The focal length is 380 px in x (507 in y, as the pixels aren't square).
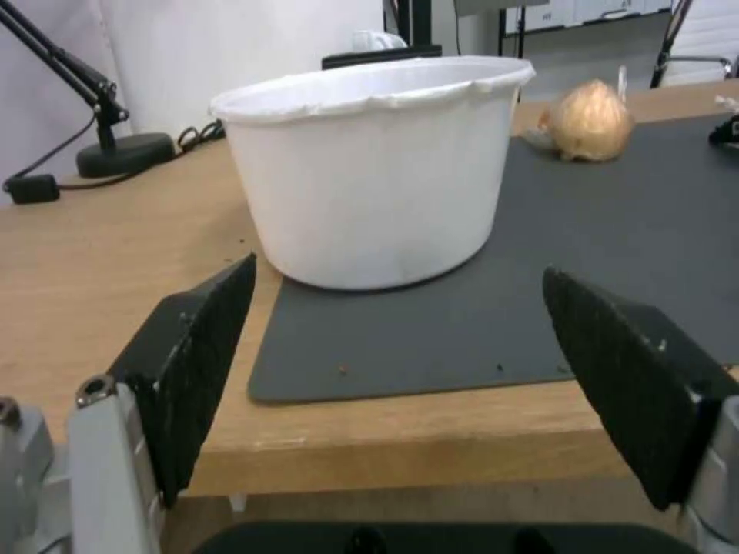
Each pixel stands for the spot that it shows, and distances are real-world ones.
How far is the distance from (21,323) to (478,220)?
1.062 feet

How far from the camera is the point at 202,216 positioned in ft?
1.296

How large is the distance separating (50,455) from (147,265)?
27.4cm

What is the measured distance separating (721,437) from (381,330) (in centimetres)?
15.6

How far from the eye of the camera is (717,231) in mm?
260

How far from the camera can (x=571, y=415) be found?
0.161m

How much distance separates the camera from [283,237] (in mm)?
239

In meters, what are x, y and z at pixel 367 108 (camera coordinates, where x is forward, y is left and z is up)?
(0.183, 0.000, 0.063)

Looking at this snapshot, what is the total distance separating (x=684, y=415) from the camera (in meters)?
0.071

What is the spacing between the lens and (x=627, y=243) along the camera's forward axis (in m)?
0.259

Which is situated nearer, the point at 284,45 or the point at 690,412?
the point at 690,412

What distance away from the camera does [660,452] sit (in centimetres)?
7.7

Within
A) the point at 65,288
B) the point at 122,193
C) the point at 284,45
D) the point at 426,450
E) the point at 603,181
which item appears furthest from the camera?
the point at 284,45

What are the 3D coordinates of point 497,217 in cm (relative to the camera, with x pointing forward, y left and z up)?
(31.2, -10.8, 3.9)

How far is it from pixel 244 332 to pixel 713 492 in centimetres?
21.4

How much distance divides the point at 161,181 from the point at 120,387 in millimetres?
516

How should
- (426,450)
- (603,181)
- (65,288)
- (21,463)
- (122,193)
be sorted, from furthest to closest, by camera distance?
1. (122,193)
2. (603,181)
3. (65,288)
4. (426,450)
5. (21,463)

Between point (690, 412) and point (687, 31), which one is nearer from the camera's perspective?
point (690, 412)

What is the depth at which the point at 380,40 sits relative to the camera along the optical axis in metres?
0.655

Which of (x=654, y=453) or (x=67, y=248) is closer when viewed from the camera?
(x=654, y=453)

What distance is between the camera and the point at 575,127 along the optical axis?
1.294ft

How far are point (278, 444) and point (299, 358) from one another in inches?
1.61

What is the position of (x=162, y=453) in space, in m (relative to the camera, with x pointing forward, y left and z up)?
(0.077, 0.043, -0.027)
